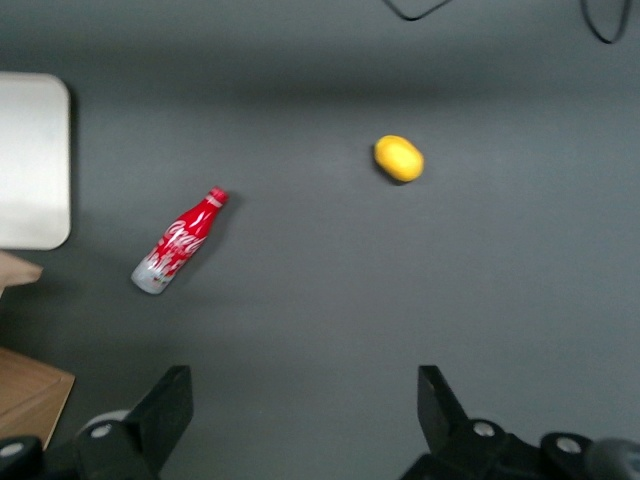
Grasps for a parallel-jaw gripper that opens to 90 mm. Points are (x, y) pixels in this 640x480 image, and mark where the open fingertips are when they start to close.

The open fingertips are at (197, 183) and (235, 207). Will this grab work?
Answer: No

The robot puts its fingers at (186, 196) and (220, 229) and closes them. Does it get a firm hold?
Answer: No

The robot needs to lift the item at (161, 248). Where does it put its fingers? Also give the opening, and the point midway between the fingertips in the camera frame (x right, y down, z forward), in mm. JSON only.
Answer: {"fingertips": [[167, 224], [202, 253]], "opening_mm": 72, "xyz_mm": [-222, -3, 613]}

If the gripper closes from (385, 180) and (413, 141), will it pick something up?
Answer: Yes

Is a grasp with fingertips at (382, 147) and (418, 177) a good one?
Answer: No

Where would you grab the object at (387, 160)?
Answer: [[382, 176], [412, 141]]

